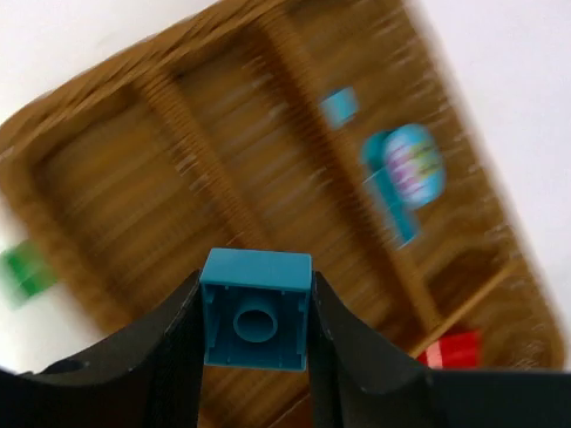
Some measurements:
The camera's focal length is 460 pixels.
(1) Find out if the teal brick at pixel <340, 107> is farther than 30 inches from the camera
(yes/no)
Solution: No
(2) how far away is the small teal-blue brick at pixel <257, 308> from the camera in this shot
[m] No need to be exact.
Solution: ~0.13 metres
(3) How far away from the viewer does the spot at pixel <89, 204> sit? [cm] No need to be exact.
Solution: ~29 centimetres
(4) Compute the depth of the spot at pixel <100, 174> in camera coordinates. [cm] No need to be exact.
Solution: ~29 centimetres
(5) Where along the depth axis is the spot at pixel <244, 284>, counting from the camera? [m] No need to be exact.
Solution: ~0.12 metres
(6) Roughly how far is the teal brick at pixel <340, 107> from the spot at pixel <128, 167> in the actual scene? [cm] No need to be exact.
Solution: ~15 centimetres
